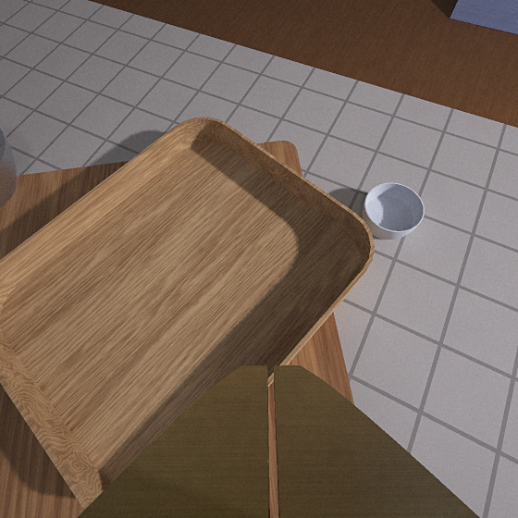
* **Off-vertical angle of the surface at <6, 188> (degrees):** 30 degrees
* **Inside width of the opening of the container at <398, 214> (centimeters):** 4.9 cm
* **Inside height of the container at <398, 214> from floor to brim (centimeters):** 1.7 cm
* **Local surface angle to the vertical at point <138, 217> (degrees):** 90 degrees
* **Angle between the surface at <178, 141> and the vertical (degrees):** 0 degrees
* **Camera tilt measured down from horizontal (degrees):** 67 degrees
